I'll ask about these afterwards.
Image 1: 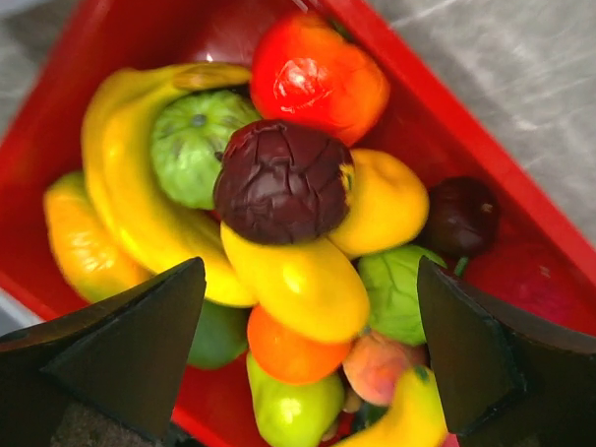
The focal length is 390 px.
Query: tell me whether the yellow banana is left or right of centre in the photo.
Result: left
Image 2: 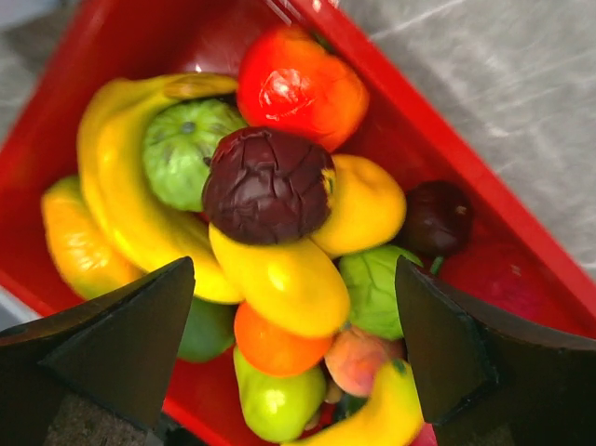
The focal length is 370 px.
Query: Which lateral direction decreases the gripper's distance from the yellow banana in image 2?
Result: left
